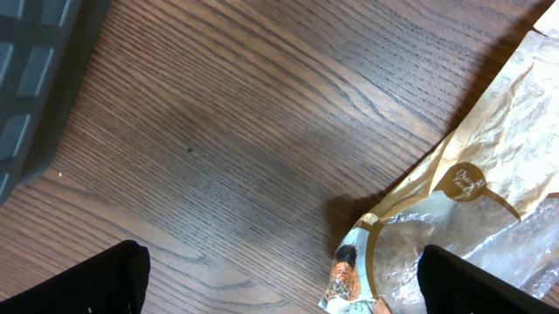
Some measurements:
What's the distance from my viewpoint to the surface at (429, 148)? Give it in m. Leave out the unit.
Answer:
0.180
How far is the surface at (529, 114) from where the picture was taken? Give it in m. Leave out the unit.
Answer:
0.170
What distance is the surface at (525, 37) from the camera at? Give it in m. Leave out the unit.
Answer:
0.162
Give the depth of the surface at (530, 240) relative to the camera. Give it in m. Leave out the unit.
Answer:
0.162
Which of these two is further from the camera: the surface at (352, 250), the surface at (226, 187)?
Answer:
surface at (226, 187)
